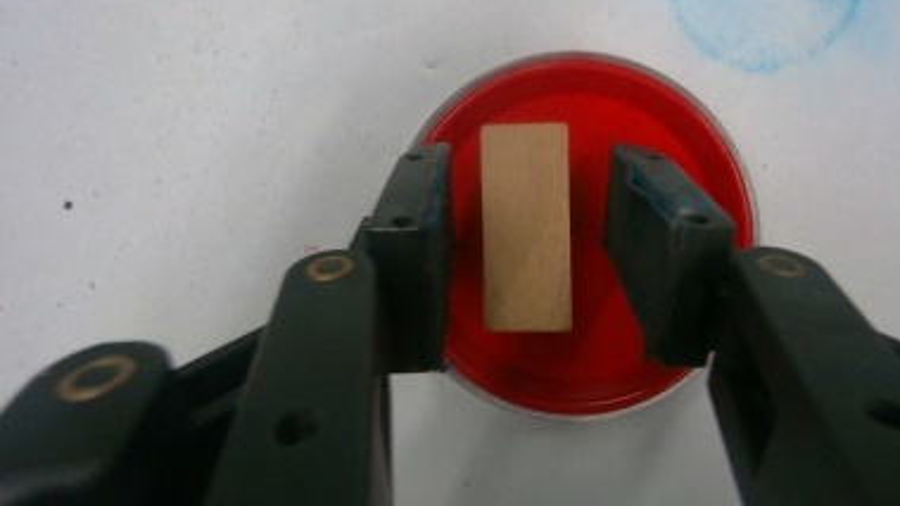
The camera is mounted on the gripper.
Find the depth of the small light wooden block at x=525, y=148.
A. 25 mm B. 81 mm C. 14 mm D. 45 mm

B

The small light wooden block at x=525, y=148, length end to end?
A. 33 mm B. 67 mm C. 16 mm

A

